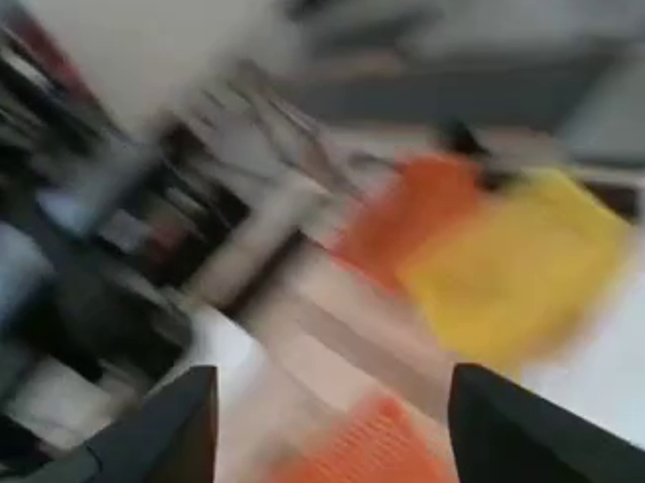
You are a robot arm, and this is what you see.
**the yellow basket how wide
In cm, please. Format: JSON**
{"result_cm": 15.7}

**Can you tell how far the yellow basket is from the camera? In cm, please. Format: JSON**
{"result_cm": 53.1}

